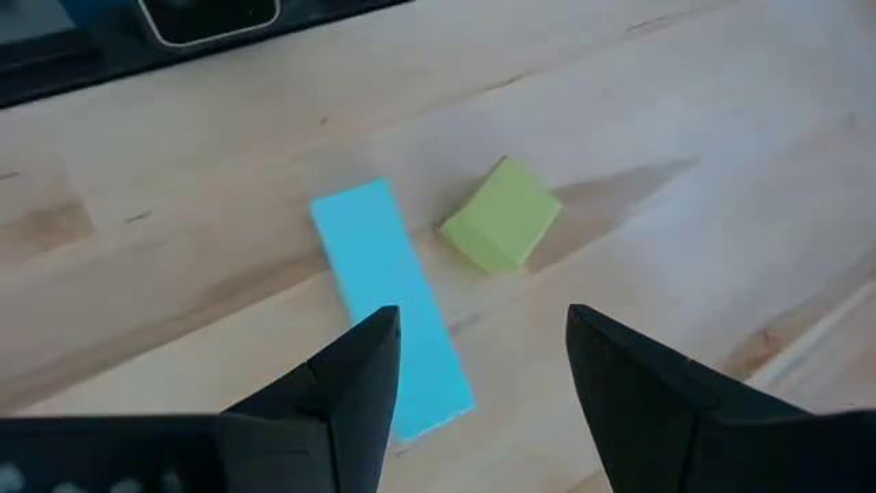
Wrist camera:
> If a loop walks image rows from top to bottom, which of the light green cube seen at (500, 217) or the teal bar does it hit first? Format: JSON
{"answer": "the light green cube"}
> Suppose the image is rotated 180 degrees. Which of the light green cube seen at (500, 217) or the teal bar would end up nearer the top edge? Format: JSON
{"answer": "the teal bar"}
